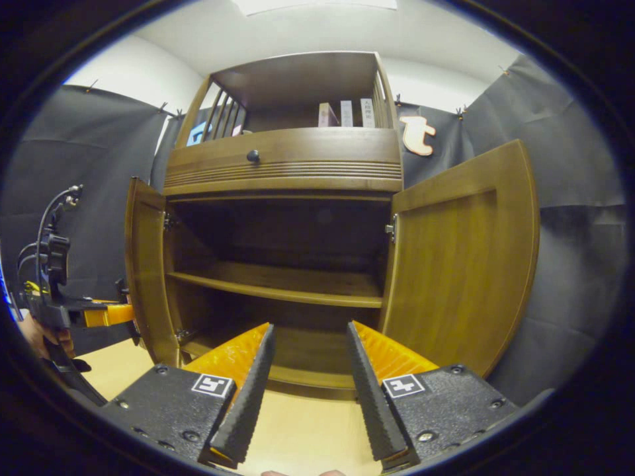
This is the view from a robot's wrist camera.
So how far away from us is pixel (439, 254) in this picture? In centimeters, please. Format: JSON
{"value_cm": 20.7}

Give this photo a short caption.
Gripper facing an open, empty cabinet

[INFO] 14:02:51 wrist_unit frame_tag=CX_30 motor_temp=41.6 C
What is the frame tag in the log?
CX_30

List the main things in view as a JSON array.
["wooden cabinet", "open doors", "drawer with knob", "books", "letter t decoration", "gripper jaws", "second gripper-like device", "dark curtains"]

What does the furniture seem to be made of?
It seems to be made of brown wood.

